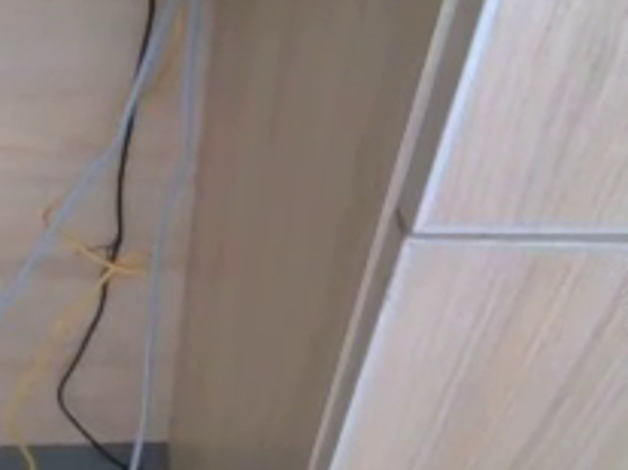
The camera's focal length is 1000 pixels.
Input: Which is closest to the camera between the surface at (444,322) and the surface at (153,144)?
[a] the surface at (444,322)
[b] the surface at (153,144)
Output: [a]
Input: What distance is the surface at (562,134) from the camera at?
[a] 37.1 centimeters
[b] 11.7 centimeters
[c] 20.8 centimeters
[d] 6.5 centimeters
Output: [a]
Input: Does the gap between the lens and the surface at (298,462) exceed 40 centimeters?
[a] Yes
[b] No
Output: [a]
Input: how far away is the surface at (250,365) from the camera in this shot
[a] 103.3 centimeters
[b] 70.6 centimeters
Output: [b]
